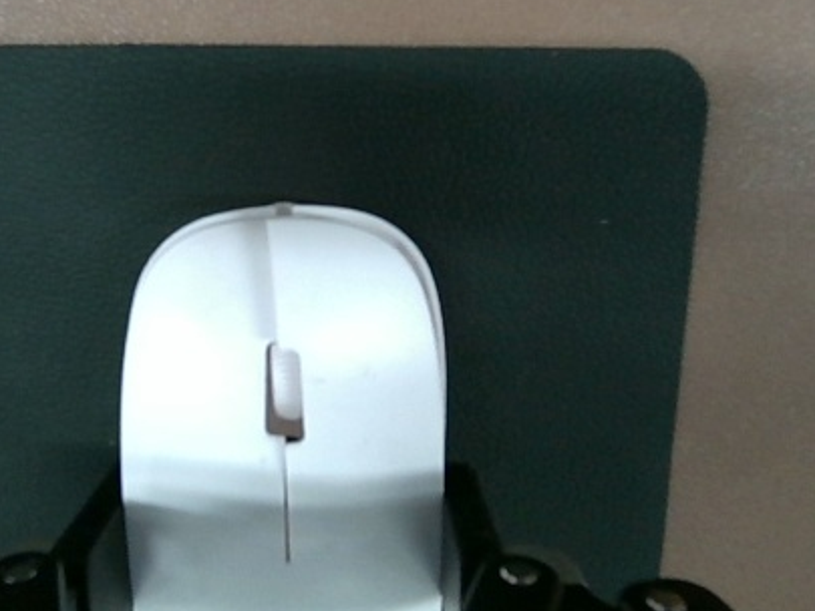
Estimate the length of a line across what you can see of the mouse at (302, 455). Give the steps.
Physical size ≈ 5.8 cm
Endpoints: (121, 455), (443, 455)
Size in the image = 443 - 121 = 322 px
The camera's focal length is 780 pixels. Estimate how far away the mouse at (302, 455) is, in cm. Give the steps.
Depth = focal length · physical size / size in the image = 780 · 5.8 / 322 = 14.0 cm
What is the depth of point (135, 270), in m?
0.149
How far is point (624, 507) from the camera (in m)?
0.160
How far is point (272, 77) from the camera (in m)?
0.142
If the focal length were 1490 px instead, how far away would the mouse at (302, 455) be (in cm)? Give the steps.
Depth = focal length · physical size / size in the image = 1490 · 5.8 / 322 = 26.8 cm
